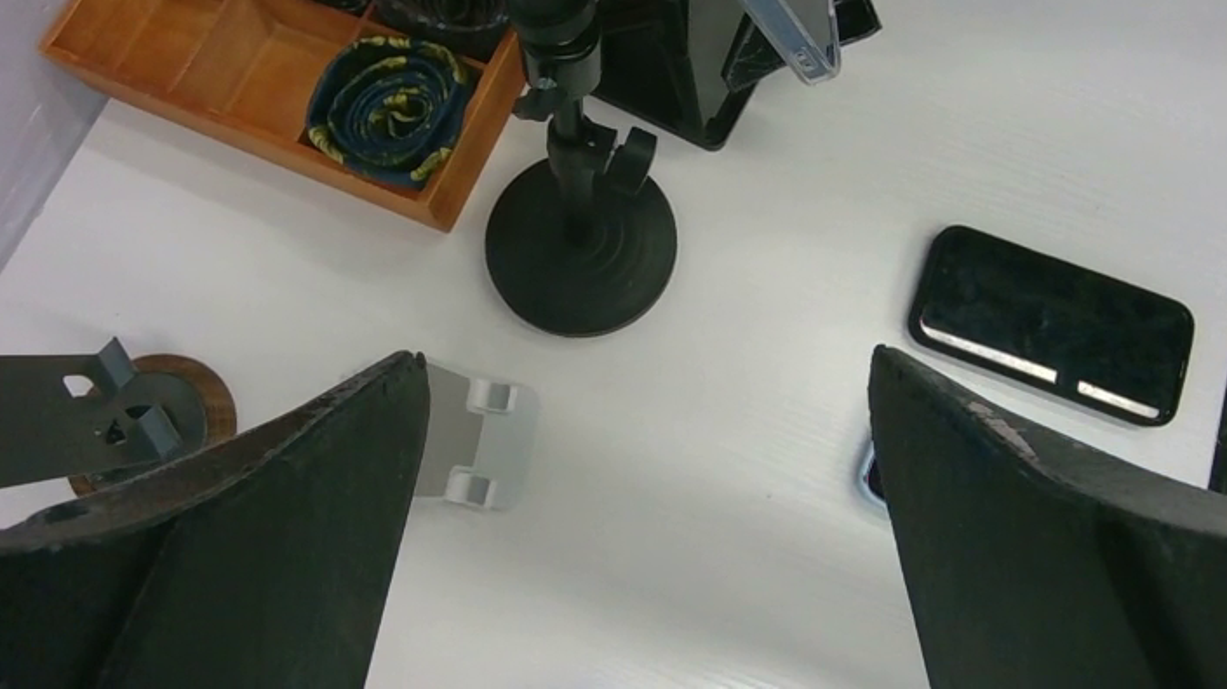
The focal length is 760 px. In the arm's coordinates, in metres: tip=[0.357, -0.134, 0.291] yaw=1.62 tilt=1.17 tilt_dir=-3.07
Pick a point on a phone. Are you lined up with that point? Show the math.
Phone: pixel (1020, 314)
Where the gripper would land if it went straight down: (684, 449)
Error right in the picture ≈ 0.193 m
Error up in the picture ≈ 0.072 m
Picture right, in the arm's axes = (cos(yaw), sin(yaw)) = (cos(1.62), sin(1.62)) = (-0.049, 0.999)
Picture up, in the arm's axes = (-sin(yaw), cos(yaw)) = (-0.999, -0.049)
Move = error right · picture right + error up · picture up = 0.193 · (-0.049, 0.999) + 0.072 · (-0.999, -0.049) = (-0.081, 0.189) m
Goal = tip + move = (0.357, -0.134) + (-0.081, 0.189) = (0.276, 0.055) m
Distance to move = √((-0.081)² + 0.189²) = 0.206 m
Lined up (within 0.02 m)? 0.206 ≥ 0.02, so no
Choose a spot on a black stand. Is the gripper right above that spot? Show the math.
Black stand: pixel (580, 235)
Where the gripper would land if it went straight down: (684, 449)
Error right in the picture ≈ -0.054 m
Error up in the picture ≈ 0.115 m
Picture right, in the arm's axes = (cos(yaw), sin(yaw)) = (cos(1.62), sin(1.62)) = (-0.049, 0.999)
Picture up, in the arm's axes = (-sin(yaw), cos(yaw)) = (-0.999, -0.049)
Move = error right · picture right + error up · picture up = -0.054 · (-0.049, 0.999) + 0.115 · (-0.999, -0.049) = (-0.112, -0.060) m
Goal = tip + move = (0.357, -0.134) + (-0.112, -0.060) = (0.245, -0.194) m
Distance to move = √((-0.112)² + (-0.060)²) = 0.127 m
Lined up (within 0.02 m)? 0.127 ≥ 0.02, so no
